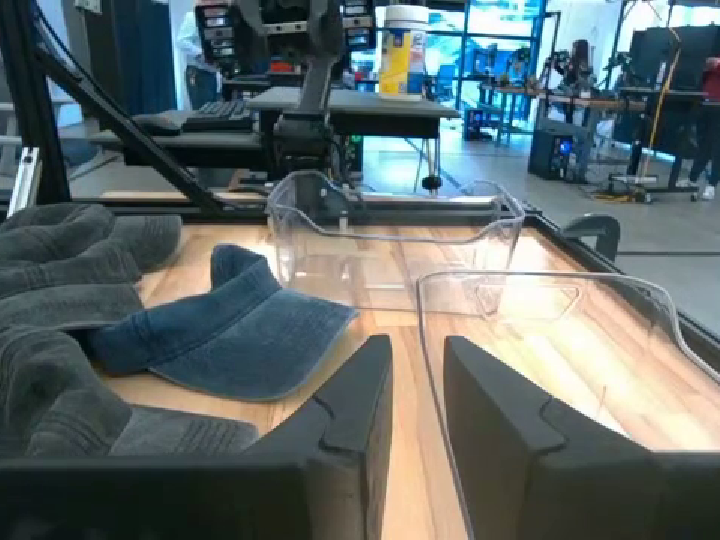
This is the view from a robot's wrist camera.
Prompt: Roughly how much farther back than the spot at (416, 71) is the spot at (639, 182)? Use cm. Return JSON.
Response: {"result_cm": 333.4}

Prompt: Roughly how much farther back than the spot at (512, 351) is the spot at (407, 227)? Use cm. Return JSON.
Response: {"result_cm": 32.0}

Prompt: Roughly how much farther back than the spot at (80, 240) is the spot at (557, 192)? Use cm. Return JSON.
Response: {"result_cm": 397.5}

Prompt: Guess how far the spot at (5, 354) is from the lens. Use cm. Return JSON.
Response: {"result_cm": 30.0}

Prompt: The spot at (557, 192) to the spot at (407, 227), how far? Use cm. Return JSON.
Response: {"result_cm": 421.1}

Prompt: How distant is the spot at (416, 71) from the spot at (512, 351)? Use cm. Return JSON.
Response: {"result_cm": 96.0}

